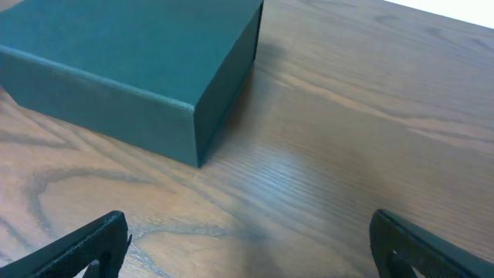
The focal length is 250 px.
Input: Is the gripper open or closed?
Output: It is open.
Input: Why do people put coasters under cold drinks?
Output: Coasters keep moisture from the glass from marking the table.
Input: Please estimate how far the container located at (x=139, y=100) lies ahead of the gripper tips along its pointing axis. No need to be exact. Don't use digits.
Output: Ten centimetres.
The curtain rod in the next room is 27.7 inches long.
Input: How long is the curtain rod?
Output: The curtain rod is 27.7 inches long.
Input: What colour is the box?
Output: The box is dark green.
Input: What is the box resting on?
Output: The box is resting on a wooden surface.
